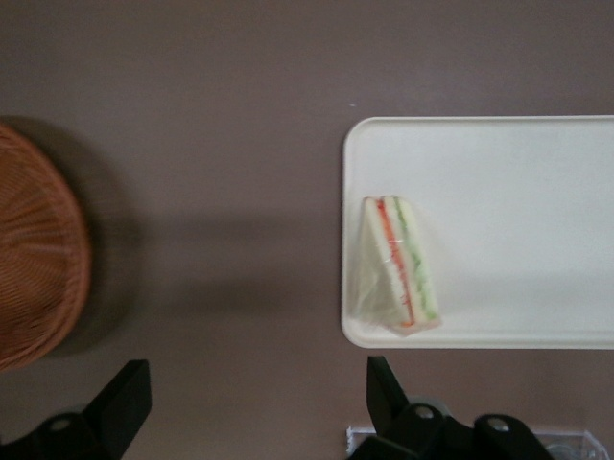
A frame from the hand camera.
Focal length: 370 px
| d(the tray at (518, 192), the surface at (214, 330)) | 39 cm |
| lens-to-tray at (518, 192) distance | 41 cm |
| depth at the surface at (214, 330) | 46 cm |
